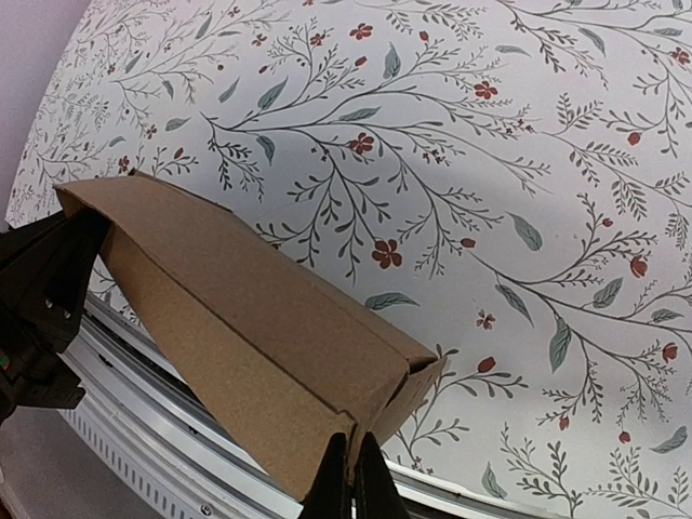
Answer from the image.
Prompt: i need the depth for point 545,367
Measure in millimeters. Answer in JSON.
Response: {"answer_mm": 181}

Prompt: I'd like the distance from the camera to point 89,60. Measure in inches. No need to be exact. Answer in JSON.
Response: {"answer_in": 15}

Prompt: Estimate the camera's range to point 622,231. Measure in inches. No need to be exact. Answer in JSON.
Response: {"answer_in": 7}

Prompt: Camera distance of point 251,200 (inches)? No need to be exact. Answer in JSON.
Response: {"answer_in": 10}

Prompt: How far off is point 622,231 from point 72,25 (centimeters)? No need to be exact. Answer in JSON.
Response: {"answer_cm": 83}

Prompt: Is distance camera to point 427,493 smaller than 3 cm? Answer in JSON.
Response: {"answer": false}

